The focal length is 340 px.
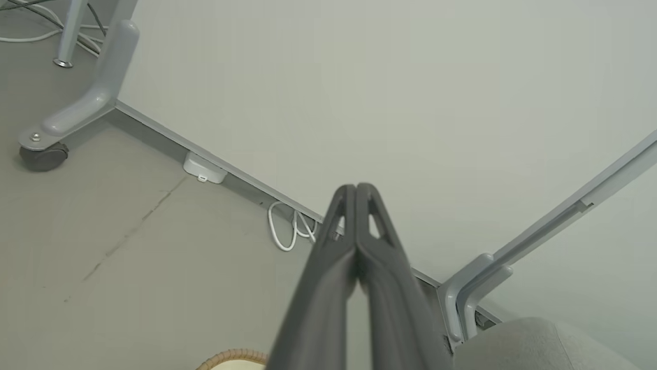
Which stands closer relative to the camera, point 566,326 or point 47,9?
point 566,326

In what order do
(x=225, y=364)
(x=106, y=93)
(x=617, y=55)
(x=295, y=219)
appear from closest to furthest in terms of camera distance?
(x=225, y=364), (x=617, y=55), (x=106, y=93), (x=295, y=219)

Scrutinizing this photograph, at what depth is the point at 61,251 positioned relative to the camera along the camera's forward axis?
562 millimetres

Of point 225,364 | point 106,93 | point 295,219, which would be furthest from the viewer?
point 295,219

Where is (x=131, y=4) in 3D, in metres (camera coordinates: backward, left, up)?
(-0.630, 0.357, 0.328)

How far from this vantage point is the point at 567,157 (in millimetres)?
690

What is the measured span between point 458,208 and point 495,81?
1.027 feet

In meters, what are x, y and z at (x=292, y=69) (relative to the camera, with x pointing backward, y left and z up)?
(-0.658, 0.068, 0.223)

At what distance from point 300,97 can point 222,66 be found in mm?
159

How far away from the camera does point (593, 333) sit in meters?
0.988

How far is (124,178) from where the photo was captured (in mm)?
714

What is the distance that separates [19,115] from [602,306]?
1.504 metres

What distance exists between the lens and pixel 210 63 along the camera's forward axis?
672mm

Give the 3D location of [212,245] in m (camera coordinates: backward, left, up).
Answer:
(-0.719, 0.232, -0.122)

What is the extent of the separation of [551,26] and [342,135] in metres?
0.445

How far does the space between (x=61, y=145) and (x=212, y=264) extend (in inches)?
13.36

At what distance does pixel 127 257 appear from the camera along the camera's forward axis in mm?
613

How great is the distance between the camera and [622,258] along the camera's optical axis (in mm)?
819

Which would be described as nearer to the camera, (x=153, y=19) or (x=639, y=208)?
(x=153, y=19)

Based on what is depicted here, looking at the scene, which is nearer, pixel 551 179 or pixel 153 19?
pixel 153 19

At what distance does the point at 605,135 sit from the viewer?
65.2 cm

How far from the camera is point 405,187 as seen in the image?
78.0 centimetres

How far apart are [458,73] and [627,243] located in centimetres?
66.1
